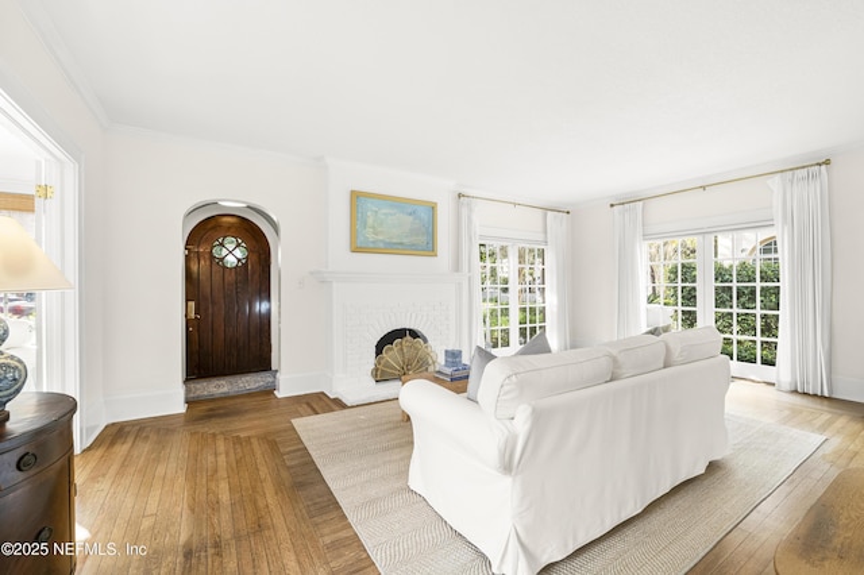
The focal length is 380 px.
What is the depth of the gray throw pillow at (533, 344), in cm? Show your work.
Opposite edges: (514, 354), (551, 350)
Actual span ~ 21.1 cm
Span in pixels = sqrt((551 - 514)**2 + (354 - 350)**2) = 37 px
Depth = focal length * actual span / span in pixels = 380 * 21.1 / 37 = 216.7 cm
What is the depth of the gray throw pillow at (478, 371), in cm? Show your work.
Opposite edges: (489, 350), (467, 398)
Actual span ~ 27.4 cm
Span in pixels = sqrt((489 - 467)**2 + (398 - 350)**2) = 53 px
Depth = focal length * actual span / span in pixels = 380 * 27.4 / 53 = 196.5 cm
